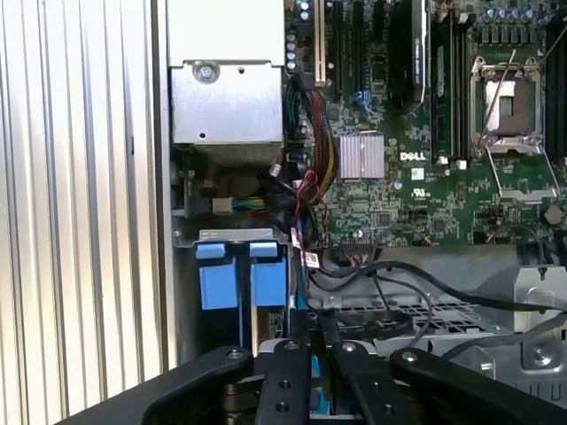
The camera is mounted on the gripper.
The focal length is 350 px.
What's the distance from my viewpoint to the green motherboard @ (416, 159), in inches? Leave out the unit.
13.9
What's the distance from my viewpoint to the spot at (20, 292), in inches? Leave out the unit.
13.7
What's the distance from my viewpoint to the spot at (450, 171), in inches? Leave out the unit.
14.1
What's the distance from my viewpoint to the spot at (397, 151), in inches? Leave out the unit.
13.9
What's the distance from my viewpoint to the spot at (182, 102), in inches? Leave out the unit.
7.7
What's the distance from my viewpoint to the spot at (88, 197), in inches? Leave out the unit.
13.8
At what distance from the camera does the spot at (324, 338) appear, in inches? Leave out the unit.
4.8
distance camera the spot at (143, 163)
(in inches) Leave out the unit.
14.0
